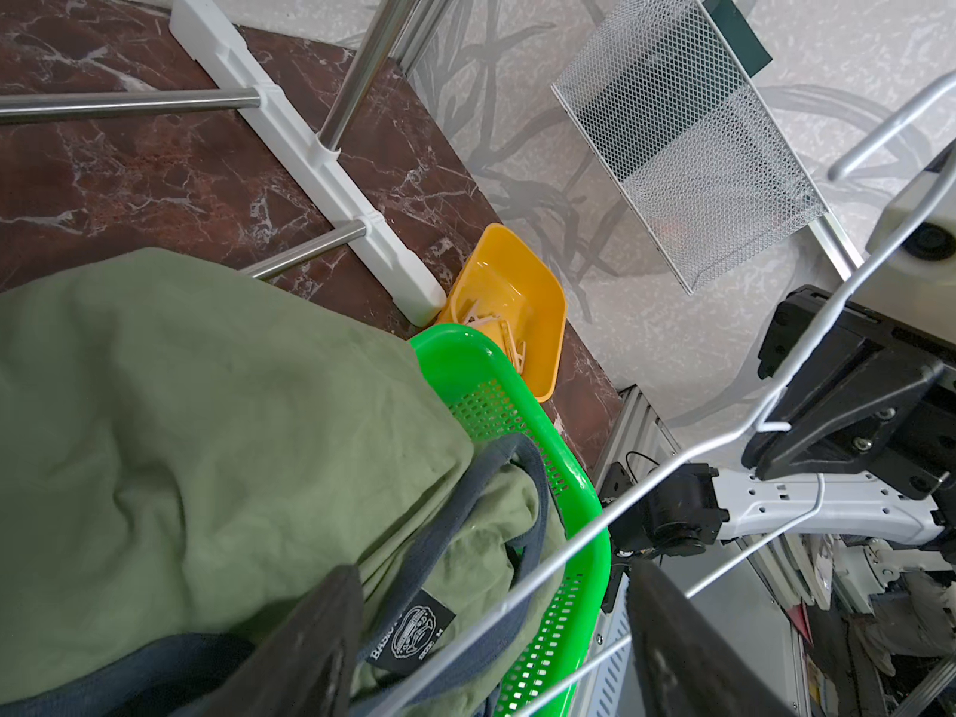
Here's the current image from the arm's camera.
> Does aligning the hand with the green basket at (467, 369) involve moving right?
no
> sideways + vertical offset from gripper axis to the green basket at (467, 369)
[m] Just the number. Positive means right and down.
(-0.026, 0.102)
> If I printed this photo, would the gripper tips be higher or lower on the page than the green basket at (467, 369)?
lower
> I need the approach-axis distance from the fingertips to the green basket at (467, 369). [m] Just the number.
0.287
